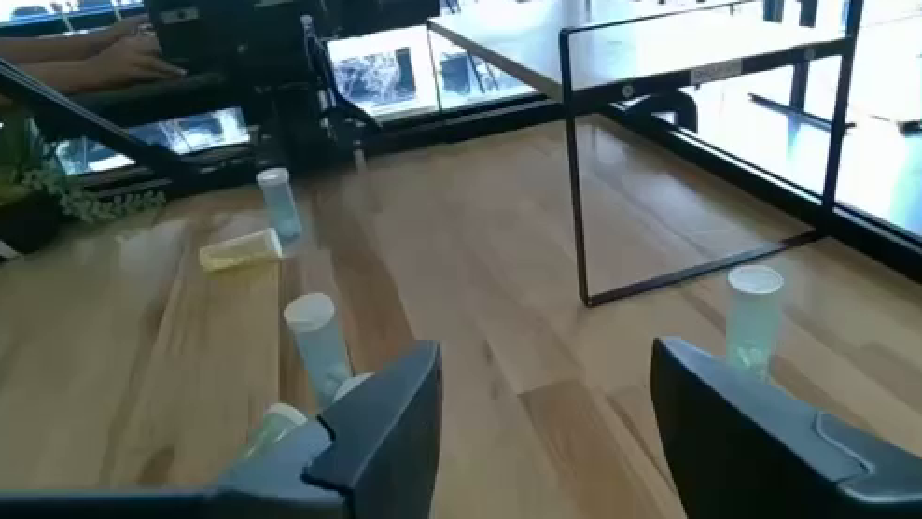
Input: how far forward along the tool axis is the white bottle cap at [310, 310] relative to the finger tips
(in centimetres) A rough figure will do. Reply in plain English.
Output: Along where the gripper points, the separation between its tips and the white bottle cap at [310, 310] is 21 centimetres.
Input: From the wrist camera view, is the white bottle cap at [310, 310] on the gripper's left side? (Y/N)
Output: Y
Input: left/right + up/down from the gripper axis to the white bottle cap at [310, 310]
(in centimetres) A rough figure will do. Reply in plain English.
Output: To center the white bottle cap at [310, 310] on the tool axis, the gripper moves 12 centimetres to the left and 9 centimetres down.
